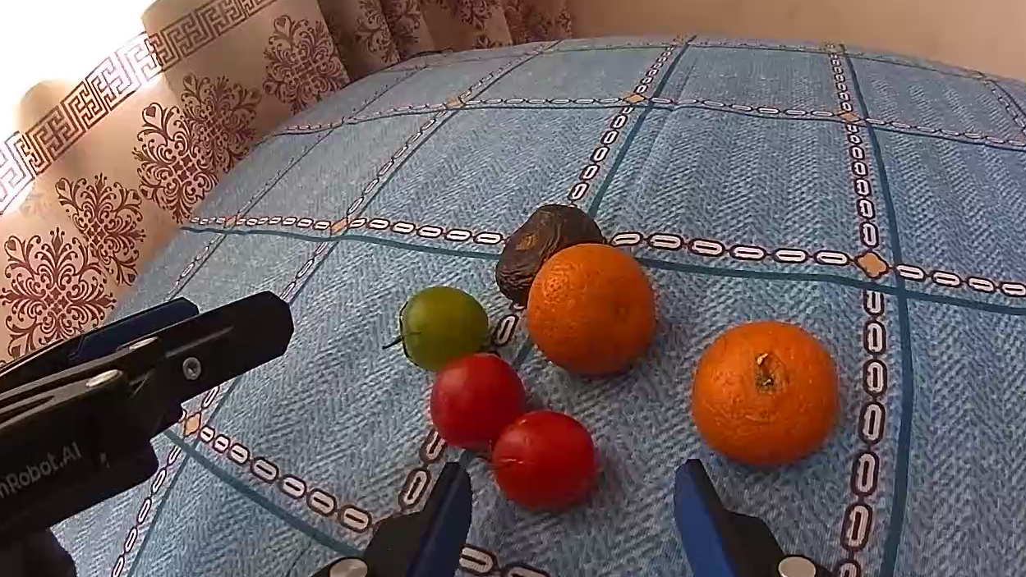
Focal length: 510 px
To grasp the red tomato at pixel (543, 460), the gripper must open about 2.6 centimeters.
